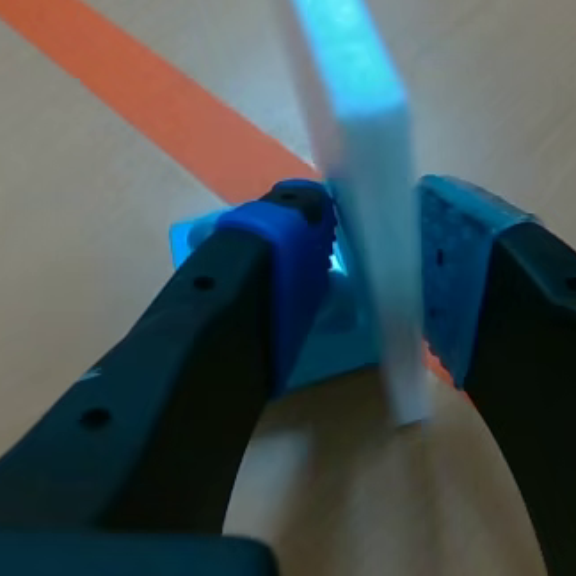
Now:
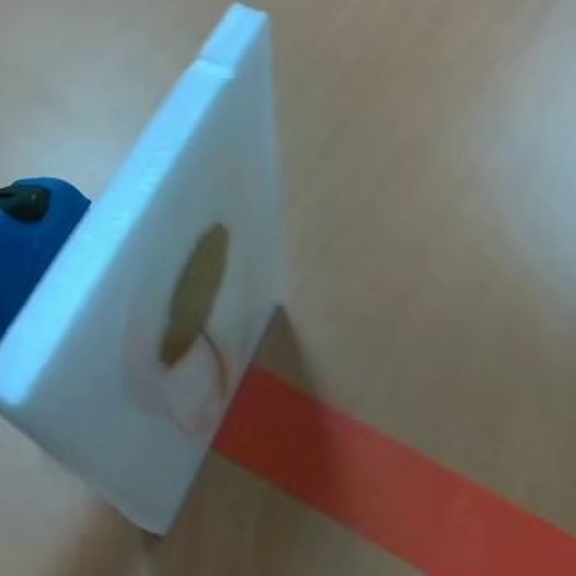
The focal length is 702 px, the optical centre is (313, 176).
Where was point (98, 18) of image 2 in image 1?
[473, 3]
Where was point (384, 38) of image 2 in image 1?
out of view
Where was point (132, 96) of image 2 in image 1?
[513, 97]
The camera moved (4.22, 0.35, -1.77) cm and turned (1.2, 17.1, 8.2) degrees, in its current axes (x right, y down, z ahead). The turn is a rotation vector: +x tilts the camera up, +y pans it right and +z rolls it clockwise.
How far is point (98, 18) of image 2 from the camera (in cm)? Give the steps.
Match in image 1: (473, 3)
Lens distortion: small
Without the rotation = (473, 3) rotated by (-1.2, -17.1, -8.2) degrees = (237, 16)
Shift in x = 237 - 98 = 139 px
Pixels from centre = 237 - 313 = -76 px
Depth = (focal length × move right - pixels from centre × move ahead) / shift = (702 × 4.22 - (-76) × (-1.77)) / 139 = (2962.44 - 134.52) / 139 = 2827.92 / 139 = 20.3 cm
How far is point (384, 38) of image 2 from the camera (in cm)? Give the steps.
Match in image 1: out of view, so can't triangulate
Depth by eye ≈ 20.5 cm
